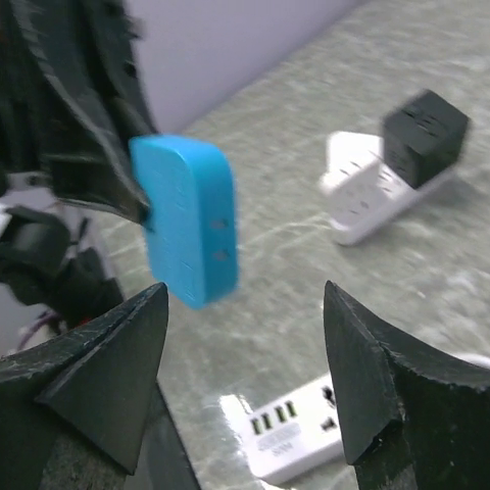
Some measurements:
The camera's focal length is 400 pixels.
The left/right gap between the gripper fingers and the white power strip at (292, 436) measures 3.2 cm right.
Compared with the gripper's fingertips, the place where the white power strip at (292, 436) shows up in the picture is lower.
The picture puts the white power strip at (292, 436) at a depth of 30.3 cm.
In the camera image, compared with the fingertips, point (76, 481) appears lower.
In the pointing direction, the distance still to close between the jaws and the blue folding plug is 2.6 cm.
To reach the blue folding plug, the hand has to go left.
